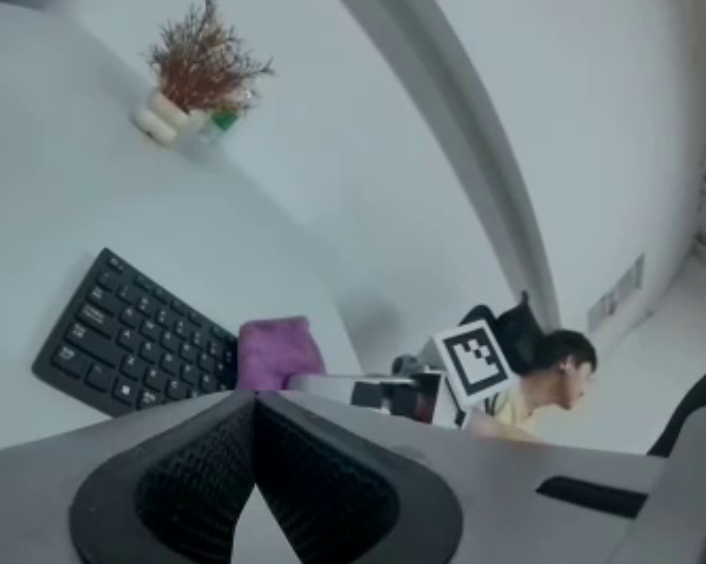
(1) depth from camera for pixel column 111, row 200
Reply in plain English.
Solution: Looking through the camera, pixel column 111, row 200 is about 0.27 meters away.
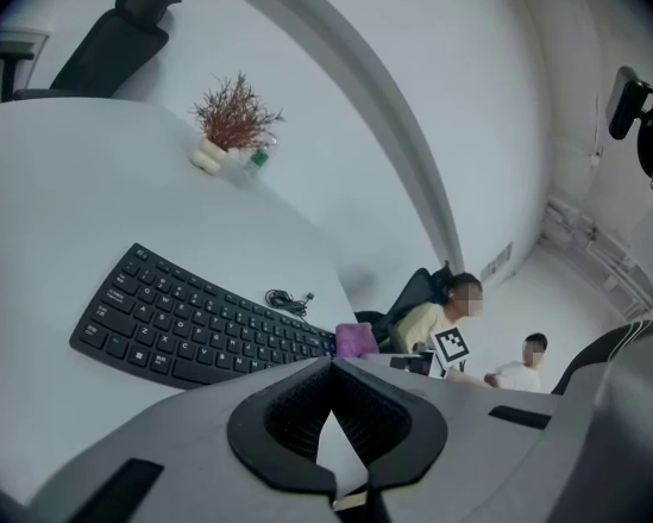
(2) depth from camera for pixel column 453, row 218
Reply in plain English.
Solution: Looking through the camera, pixel column 453, row 218 is about 1.12 meters away.
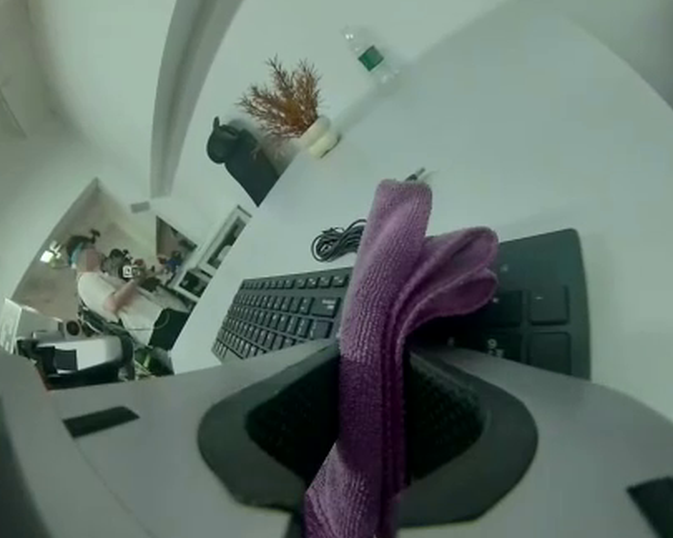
(3) depth from camera for pixel column 542, row 19
Reply in plain English.
Solution: Looking through the camera, pixel column 542, row 19 is about 0.19 meters away.
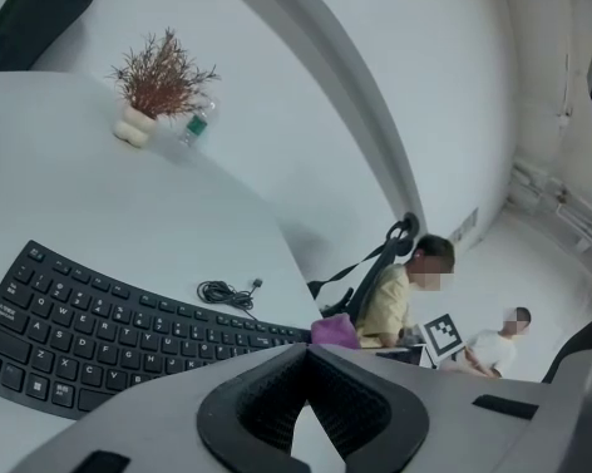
(4) depth from camera for pixel column 429, row 375
Reply in plain English.
Solution: Looking through the camera, pixel column 429, row 375 is about 0.06 meters away.
